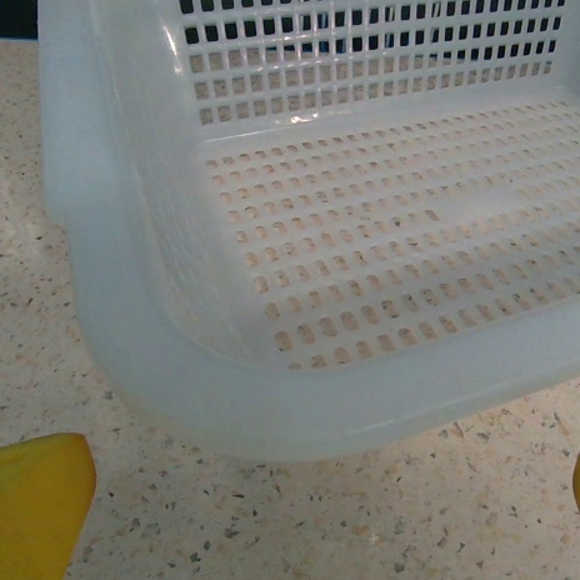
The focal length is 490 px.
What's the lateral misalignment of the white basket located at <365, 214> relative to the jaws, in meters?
0.016 meters to the right
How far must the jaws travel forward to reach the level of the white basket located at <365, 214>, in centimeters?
around 17.0 centimeters
